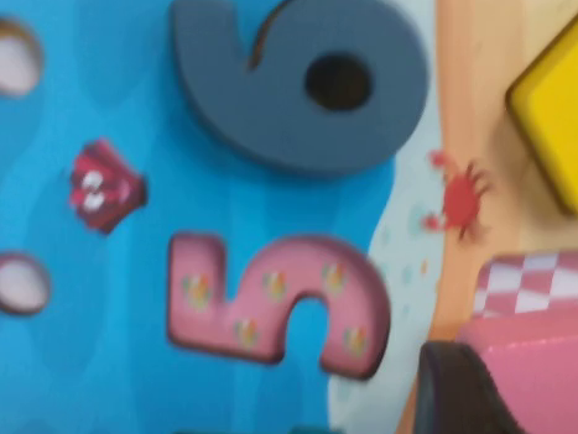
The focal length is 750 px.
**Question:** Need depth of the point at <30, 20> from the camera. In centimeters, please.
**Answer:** 12.2 cm

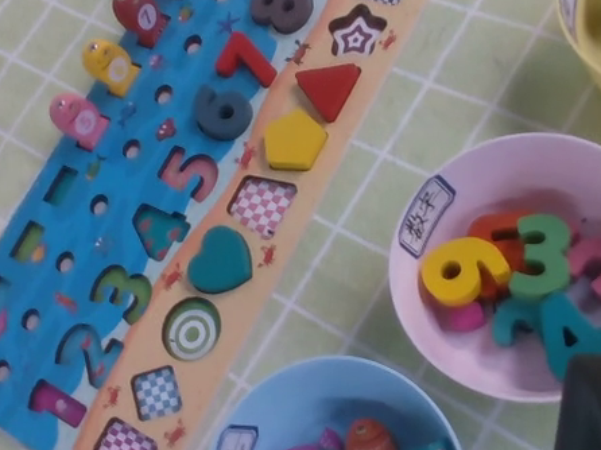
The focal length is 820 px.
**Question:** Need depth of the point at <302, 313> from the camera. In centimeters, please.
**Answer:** 42.3 cm

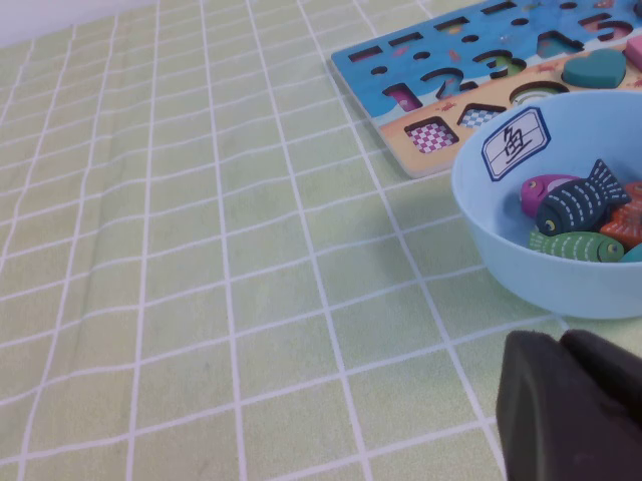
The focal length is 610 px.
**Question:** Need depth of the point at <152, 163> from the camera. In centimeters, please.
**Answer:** 44.6 cm

